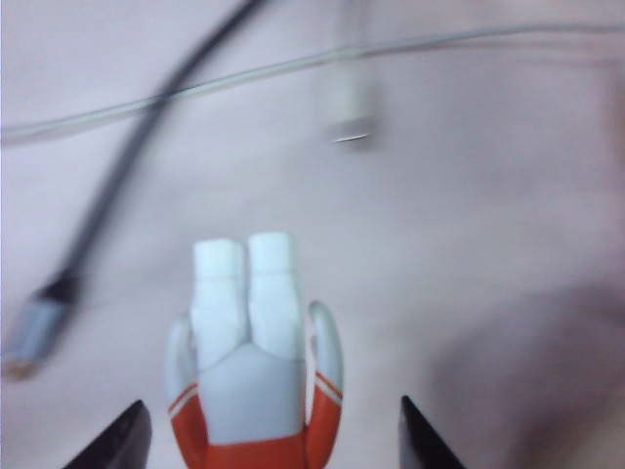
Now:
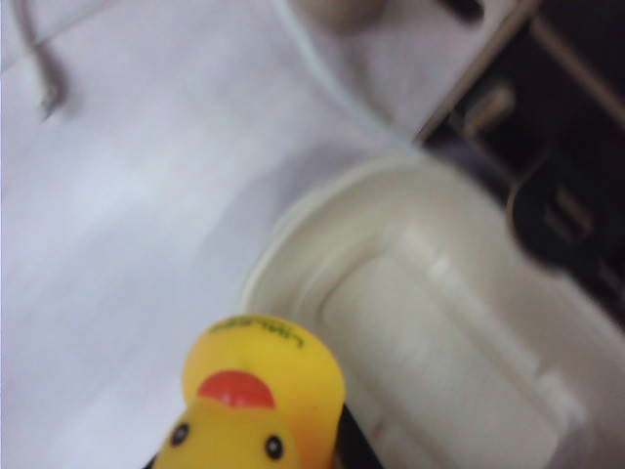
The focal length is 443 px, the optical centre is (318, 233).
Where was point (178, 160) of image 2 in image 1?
[457, 244]
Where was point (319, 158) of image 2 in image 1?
[604, 301]
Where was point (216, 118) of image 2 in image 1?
[509, 214]
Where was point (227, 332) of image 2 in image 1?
moved
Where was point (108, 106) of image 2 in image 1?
[401, 156]
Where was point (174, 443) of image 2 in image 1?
on the gripper
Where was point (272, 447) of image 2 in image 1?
moved
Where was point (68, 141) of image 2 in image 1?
[348, 176]
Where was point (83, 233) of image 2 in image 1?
[331, 286]
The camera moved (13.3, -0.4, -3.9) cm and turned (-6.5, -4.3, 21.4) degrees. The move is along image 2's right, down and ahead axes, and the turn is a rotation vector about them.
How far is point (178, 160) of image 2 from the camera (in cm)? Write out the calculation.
Match in image 1: (457, 244)
Lens distortion: small
Corrected for the turn = (457, 244) rotated by (6.5, 4.3, -21.4) degrees = (480, 135)
Parallax in x = 480 - 178 = 302 px
Pixels from centre = 480 - 318 = 162 px
Depth = (focal length * move right - pixels from centre * move ahead) / parallax = (443 * 13.3 - 162 * (-3.9)) / 302 = (5891.9 - (-631.8)) / 302 = 6523.7 / 302 = 21.6 cm
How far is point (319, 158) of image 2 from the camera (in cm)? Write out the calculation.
Match in image 1: (604, 301)
Lens distortion: small
Corrected for the turn = (604, 301) rotated by (6.5, 4.3, -21.4) degrees = (650, 132)
Parallax in x = 650 - 319 = 331 px
Pixels from centre = 650 - 318 = 332 px
Depth = (focal length * move right - pixels from centre * move ahead) / parallax = (443 * 13.3 - 332 * (-3.9)) / 331 = (5891.9 - (-1294.8)) / 331 = 7186.7 / 331 = 21.7 cm
